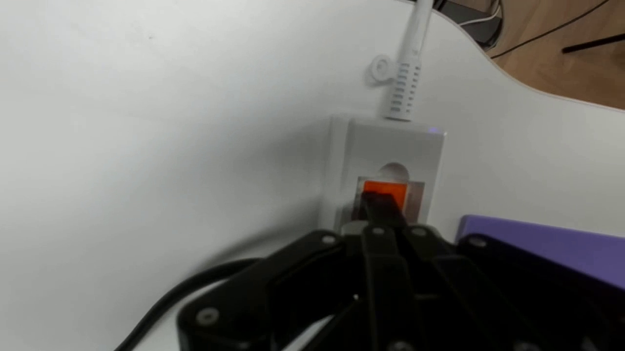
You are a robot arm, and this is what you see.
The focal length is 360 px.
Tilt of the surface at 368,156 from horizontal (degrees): 3
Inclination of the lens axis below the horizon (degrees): 73
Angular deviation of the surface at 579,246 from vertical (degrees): 88
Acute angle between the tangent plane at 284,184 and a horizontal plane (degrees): 0
